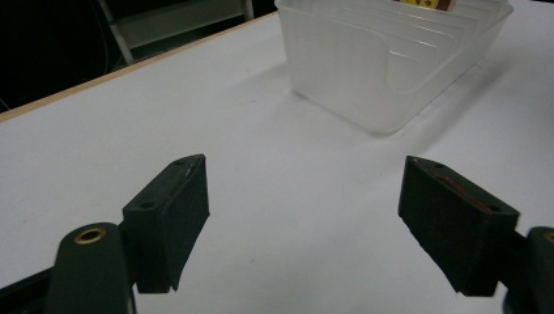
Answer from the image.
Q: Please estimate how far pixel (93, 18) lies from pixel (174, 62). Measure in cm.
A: 140.8 centimeters
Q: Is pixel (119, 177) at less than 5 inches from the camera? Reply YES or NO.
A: NO
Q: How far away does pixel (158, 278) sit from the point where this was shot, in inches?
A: 2.8 inches
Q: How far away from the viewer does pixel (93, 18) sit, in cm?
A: 141.6 centimeters
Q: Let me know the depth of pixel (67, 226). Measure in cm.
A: 21.5 centimeters
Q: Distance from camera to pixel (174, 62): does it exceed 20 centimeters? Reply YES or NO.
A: YES
